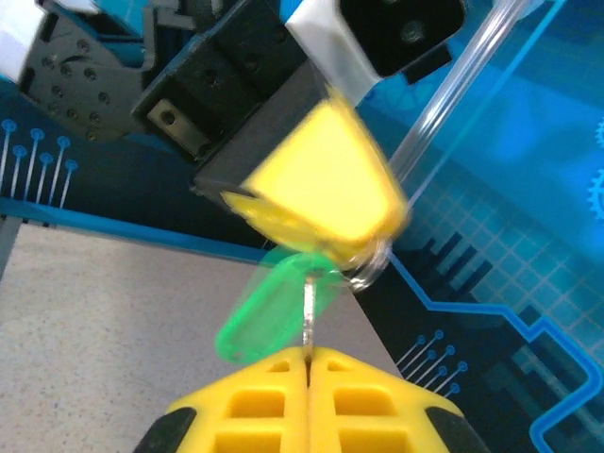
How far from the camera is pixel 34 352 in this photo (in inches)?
17.47

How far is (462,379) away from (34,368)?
664 mm

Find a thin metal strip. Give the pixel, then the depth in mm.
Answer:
(309, 304), 97 mm

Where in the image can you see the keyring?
[370,267]

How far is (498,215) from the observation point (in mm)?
689

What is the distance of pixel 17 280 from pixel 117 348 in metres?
0.170

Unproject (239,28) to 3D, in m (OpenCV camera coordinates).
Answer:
(-0.023, -0.071, 0.130)

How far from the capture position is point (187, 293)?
651 mm

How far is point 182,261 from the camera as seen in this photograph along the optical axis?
2.347 ft

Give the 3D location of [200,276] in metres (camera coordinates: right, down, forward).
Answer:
(-0.197, 0.088, 0.709)

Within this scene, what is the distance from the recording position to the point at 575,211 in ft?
1.932

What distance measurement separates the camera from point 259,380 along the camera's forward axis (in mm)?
73

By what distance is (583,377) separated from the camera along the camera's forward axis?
1.750 feet

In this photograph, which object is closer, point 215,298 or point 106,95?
point 106,95

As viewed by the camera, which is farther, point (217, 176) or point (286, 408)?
point (217, 176)

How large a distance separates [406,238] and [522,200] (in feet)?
0.848

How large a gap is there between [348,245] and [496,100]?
0.789 metres

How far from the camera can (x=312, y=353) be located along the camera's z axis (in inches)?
3.31

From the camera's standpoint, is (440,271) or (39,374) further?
(440,271)
